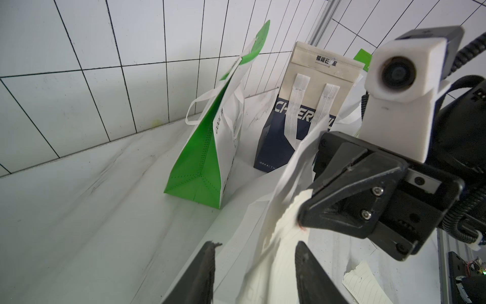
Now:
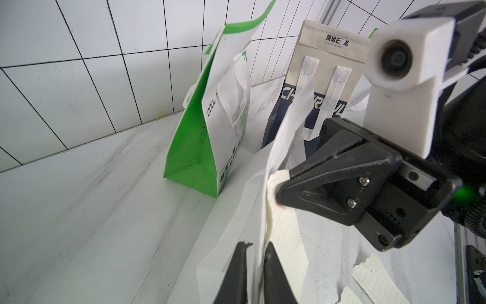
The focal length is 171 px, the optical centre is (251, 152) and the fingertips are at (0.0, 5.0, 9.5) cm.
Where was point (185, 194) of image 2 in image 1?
[180, 203]
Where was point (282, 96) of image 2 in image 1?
[276, 109]
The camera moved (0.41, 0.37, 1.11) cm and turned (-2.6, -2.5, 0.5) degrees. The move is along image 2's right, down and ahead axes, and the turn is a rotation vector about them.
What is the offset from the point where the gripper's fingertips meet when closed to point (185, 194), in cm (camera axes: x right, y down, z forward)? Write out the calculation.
In image 1: (180, 203)
Lens distortion: small
Without the rotation = (180, 203) rotated by (2.6, 2.5, -0.5) degrees = (190, 194)
Disparity in x = 190 − 185 = 5 px, too small to triangulate
Depth ≈ 31.3 cm
Right of the camera ≈ -12.0 cm
Down from the camera ≈ 7.2 cm
From the fingertips = (right, down, depth) − fingertips = (-12.0, 7.2, 31.3) − (0.0, 5.0, 9.5) = (-12.0, 2.2, 21.8) cm
Would closing now pinch that exact spot? no
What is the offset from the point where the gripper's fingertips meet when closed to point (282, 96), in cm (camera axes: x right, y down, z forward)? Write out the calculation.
In image 1: (276, 109)
Lens distortion: small
Without the rotation = (276, 109) rotated by (2.6, 2.5, -0.5) degrees = (284, 100)
Disparity in y = 100 − 96 = 4 px, too small to triangulate
Depth ≈ 30.9 cm
Right of the camera ≈ 5.7 cm
Down from the camera ≈ -9.5 cm
From the fingertips = (right, down, depth) − fingertips = (5.7, -9.5, 30.9) − (0.0, 5.0, 9.5) = (5.7, -14.5, 21.4) cm
Would closing now pinch that exact spot? no
